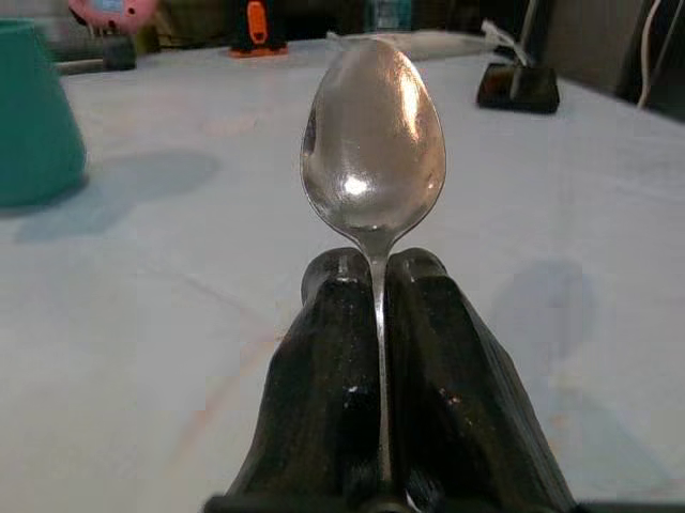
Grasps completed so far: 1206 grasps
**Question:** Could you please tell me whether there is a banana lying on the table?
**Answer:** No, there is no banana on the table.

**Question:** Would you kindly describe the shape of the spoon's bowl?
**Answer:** The spoon's bowl is oval, like an egg.

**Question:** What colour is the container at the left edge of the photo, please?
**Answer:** Teal green

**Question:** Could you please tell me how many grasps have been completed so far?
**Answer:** 1206 grasps

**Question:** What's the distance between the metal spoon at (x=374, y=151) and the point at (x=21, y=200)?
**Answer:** approx. 247 mm

